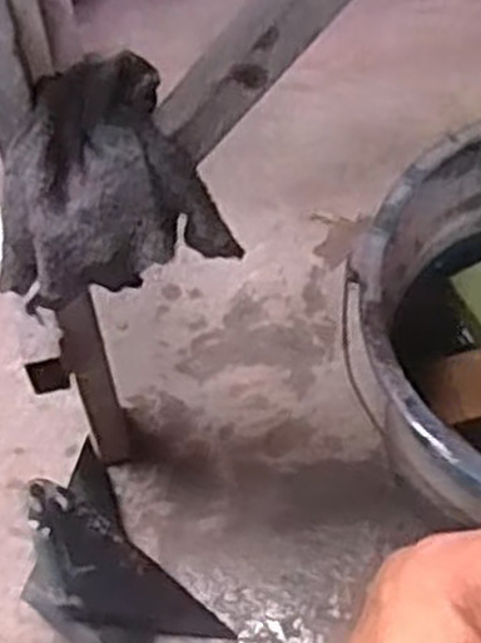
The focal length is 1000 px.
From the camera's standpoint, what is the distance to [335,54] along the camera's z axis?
978 millimetres

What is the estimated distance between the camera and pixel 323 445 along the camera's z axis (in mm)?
810

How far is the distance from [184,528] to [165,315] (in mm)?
188

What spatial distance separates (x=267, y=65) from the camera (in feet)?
1.49

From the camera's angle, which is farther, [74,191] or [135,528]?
[135,528]

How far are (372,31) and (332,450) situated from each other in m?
0.44

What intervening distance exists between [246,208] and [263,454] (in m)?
0.23

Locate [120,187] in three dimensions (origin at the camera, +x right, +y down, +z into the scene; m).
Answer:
(-0.057, -0.063, 0.472)

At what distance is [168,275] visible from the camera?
2.911ft

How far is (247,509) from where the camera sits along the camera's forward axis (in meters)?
0.80

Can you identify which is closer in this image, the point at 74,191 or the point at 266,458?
the point at 74,191

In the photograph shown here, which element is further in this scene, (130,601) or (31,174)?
(130,601)

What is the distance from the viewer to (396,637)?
269mm

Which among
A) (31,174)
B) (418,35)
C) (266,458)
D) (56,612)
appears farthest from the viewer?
(418,35)

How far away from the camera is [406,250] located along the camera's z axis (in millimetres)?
673

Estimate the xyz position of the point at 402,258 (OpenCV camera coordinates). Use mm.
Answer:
(107, -41, 673)

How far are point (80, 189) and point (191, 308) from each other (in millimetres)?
395

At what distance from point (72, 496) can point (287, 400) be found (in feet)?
0.64

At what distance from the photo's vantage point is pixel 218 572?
761 millimetres

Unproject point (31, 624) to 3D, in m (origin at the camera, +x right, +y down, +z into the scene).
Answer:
(-0.158, 0.230, 0.743)

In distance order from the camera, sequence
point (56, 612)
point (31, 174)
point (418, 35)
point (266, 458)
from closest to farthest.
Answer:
point (31, 174), point (56, 612), point (266, 458), point (418, 35)

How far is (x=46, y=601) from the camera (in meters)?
0.71

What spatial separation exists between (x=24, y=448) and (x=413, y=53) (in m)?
0.54
